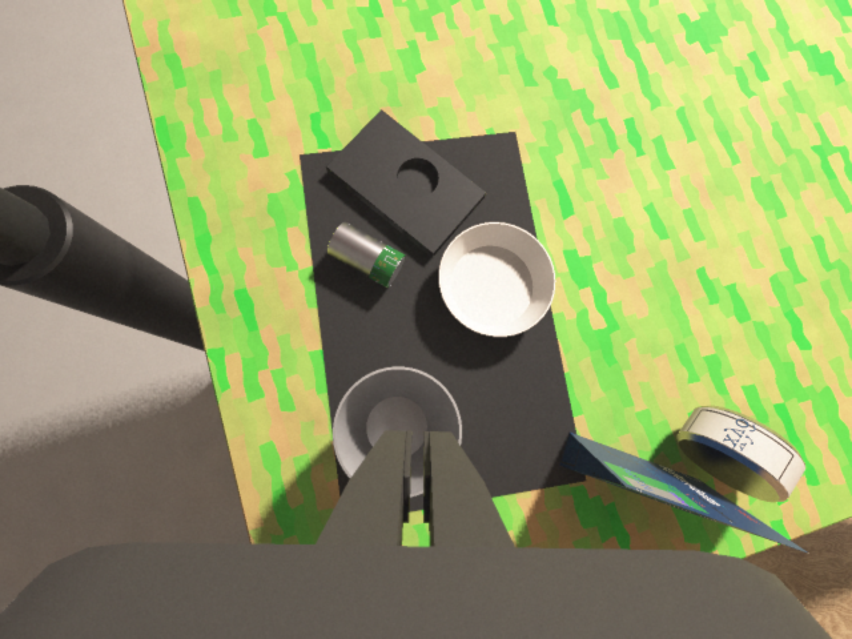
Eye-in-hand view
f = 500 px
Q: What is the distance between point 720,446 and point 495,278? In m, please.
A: 0.222
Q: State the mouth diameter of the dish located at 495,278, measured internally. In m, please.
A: 0.100
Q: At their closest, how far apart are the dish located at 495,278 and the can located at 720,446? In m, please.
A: 0.146
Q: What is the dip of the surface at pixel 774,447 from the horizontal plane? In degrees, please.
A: 6
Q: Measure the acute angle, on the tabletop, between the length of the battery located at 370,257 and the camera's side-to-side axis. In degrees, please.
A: 29
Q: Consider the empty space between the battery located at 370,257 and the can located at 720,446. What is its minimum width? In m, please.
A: 0.273
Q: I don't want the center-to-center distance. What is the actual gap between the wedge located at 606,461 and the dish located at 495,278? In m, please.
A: 0.100
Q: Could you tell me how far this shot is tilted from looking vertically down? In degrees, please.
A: 11
